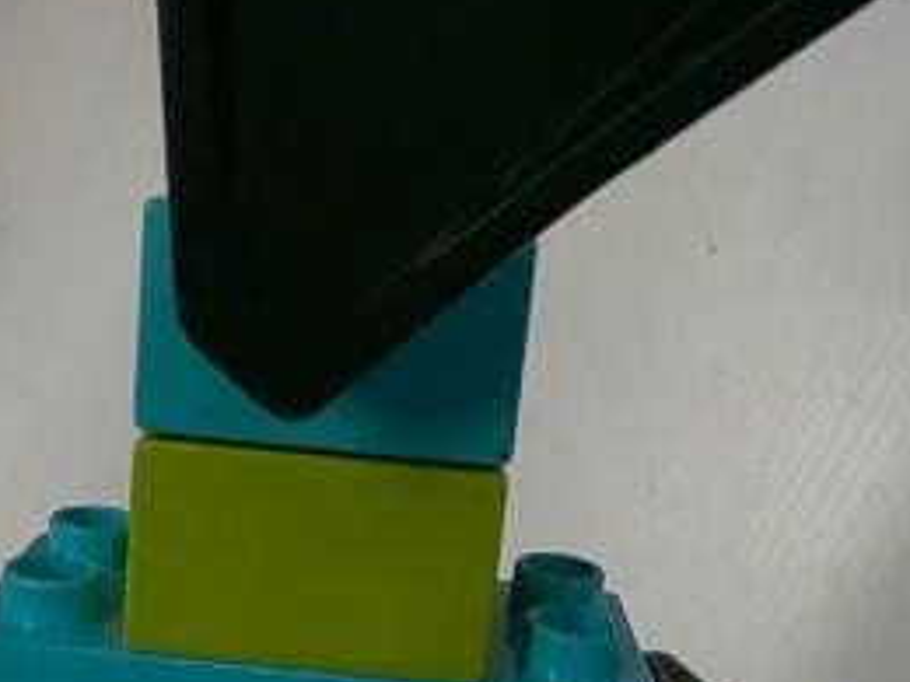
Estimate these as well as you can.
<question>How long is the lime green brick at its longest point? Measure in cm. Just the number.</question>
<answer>3.0</answer>
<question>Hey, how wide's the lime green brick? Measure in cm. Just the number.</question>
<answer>1.8</answer>
